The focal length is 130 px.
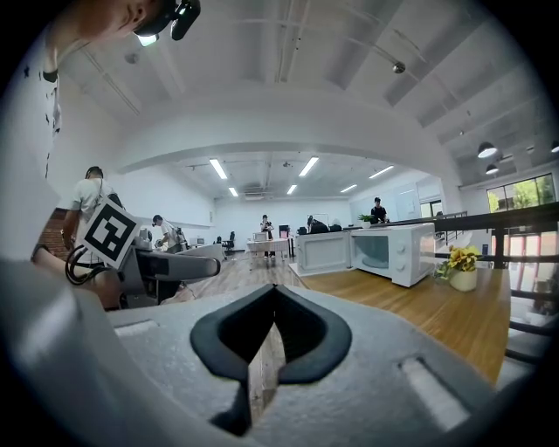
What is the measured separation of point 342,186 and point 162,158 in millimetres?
5908

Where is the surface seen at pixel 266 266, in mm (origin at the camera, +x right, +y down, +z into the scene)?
(-310, 1371, 3622)

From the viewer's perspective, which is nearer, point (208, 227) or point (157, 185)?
point (157, 185)

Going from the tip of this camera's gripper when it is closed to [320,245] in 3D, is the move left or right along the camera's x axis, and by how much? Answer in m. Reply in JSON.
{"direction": "right", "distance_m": 0.275}

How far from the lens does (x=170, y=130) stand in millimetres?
1364

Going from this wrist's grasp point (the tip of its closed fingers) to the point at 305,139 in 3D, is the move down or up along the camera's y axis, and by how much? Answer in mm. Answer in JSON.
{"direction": "up", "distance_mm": 1137}

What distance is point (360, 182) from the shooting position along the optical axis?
513.7 cm

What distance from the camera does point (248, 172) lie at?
14.384 feet

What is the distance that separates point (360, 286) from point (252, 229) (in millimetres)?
4930

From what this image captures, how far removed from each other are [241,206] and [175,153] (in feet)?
12.75

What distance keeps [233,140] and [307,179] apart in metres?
3.98

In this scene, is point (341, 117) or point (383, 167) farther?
point (383, 167)

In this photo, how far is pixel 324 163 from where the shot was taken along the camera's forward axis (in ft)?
13.53

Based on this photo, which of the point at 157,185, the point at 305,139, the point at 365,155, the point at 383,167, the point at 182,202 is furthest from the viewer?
the point at 383,167

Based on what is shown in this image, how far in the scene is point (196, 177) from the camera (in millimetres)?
3999

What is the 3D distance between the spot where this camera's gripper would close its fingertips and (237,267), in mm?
4002

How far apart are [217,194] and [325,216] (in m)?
4.57

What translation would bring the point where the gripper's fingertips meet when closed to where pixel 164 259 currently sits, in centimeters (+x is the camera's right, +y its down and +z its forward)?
(-12.4, -0.5, 1.5)

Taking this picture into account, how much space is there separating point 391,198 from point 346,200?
1904mm

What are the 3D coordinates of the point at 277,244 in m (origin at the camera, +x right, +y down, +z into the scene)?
(-0.011, 0.692, 3.433)

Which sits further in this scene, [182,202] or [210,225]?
[210,225]

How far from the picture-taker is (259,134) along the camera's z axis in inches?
60.46

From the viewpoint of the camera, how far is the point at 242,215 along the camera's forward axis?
5249mm

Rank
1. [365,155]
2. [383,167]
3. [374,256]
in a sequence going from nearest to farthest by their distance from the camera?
[374,256], [365,155], [383,167]

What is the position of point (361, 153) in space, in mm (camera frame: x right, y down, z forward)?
(1390, -1093, 1851)

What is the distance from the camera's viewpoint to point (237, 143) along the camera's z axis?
1506 mm

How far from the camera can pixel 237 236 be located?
5.18 m
